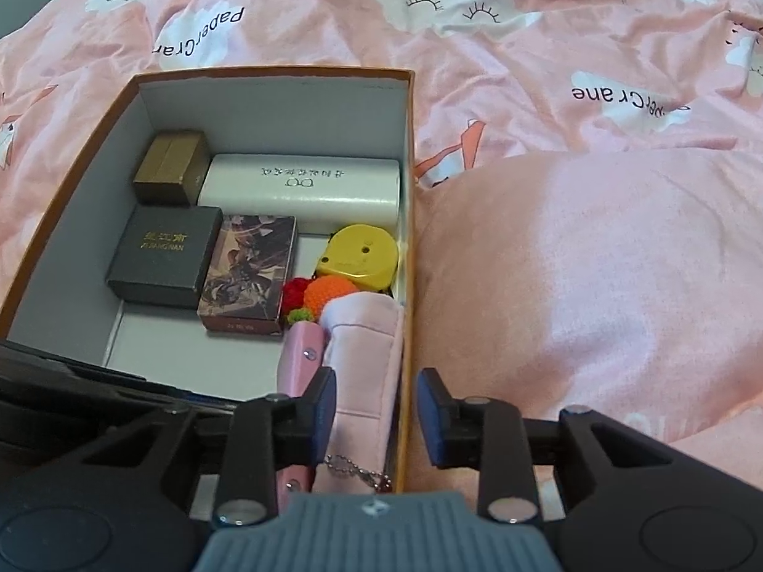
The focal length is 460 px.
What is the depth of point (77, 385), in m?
0.10
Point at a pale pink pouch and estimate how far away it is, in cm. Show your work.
Pixel: (363, 325)
Edge pixels: (361, 292), (361, 467)
Apparent span = 467 - 292 = 175 px
Real span ≈ 8.3 cm
Distance from the camera = focal length × real span / apparent span = 460 × 8.3 / 175 = 21.8 cm
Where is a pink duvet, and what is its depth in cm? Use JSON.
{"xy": [651, 236], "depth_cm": 21.4}
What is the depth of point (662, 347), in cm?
17.3
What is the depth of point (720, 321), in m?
0.17
